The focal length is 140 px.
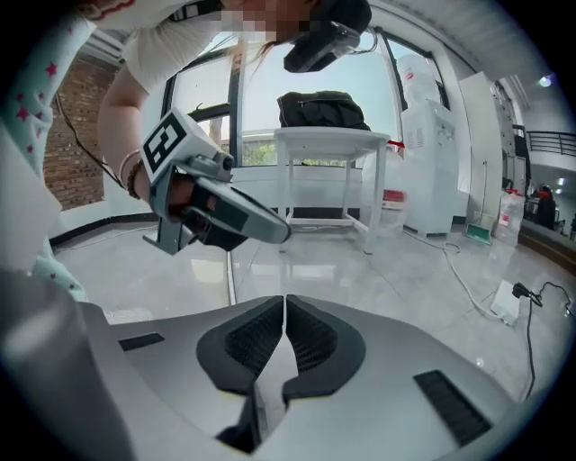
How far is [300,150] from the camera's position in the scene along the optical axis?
1.661 feet

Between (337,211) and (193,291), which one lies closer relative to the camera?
(193,291)

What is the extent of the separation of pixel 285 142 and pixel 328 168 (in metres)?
0.53

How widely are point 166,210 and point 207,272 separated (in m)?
0.32

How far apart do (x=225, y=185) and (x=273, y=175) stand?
0.79 metres

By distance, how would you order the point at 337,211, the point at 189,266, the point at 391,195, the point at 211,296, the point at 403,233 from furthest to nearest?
the point at 337,211, the point at 403,233, the point at 391,195, the point at 189,266, the point at 211,296

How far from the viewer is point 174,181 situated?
0.10m

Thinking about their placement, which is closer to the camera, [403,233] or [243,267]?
[243,267]

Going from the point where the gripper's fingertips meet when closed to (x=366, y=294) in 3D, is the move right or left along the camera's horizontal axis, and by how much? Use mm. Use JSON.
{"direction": "right", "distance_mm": 195}

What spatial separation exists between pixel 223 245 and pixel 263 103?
4.914 ft

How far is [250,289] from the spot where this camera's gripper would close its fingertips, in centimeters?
22.4

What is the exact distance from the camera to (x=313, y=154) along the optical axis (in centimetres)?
55.0

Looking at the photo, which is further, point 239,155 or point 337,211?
point 239,155

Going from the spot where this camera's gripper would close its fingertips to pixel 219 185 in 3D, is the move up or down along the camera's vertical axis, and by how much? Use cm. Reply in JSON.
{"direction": "up", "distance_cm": 9.2}

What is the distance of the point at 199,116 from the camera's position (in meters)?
0.99

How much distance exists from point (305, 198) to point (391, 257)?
2.044ft

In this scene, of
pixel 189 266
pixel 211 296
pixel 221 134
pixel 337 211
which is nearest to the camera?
pixel 211 296

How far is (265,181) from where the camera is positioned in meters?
0.89

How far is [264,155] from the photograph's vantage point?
119.1cm

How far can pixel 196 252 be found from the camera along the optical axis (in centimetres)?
45.6

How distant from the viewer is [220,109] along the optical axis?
3.210 ft

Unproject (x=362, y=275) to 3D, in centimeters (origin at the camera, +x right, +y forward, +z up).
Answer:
(21.4, 33.7, -14.0)

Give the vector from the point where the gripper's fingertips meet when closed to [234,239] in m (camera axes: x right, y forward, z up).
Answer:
(-0.055, 0.049, 0.037)

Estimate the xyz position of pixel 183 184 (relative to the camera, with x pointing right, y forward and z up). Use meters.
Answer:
(-0.098, 0.107, 0.040)

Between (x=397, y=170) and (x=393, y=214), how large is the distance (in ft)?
0.72

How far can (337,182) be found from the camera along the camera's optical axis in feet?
2.83

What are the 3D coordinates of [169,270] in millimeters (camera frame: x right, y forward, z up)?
(-360, 332, -139)
